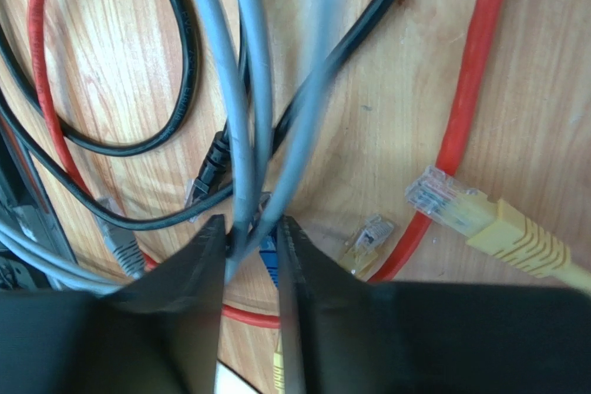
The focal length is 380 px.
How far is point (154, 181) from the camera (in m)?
0.184
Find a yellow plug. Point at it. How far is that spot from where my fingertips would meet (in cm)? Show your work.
Where the fingertips would meet: at (248, 225), depth ≈ 14.9 cm
Yellow plug: at (503, 234), depth ≈ 10.0 cm
Forward = object depth − fingertip depth = 10.0 − 14.9 = -4.9 cm
Right of the fingertips ≈ 6.8 cm
Down from the fingertips ≈ -0.3 cm
Straight-line distance = √(forward² + right² + down²) = √((-4.9)² + 6.8² + (-0.3)²) = 8.4 cm
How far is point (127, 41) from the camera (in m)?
0.151
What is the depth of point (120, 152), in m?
0.178
